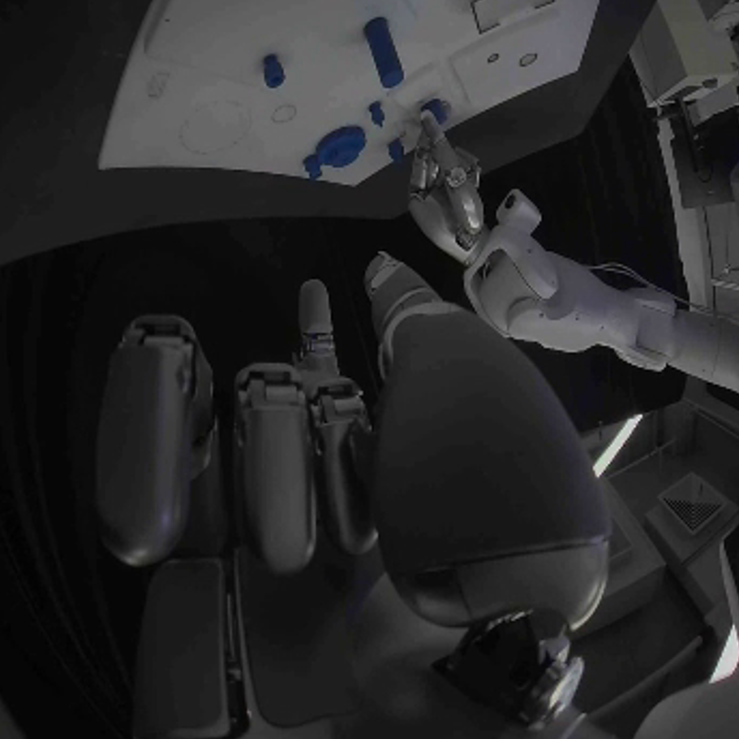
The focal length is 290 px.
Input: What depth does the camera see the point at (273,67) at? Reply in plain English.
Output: It's about 5.4 in away.
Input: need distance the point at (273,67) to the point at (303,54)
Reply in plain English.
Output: Approximately 1.0 in.
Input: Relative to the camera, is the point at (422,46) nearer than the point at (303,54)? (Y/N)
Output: N
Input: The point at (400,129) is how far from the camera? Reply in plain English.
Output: Roughly 12.9 in.
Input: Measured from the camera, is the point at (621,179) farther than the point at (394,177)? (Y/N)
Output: Y
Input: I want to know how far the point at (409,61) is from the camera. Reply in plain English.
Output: Around 7.9 in.
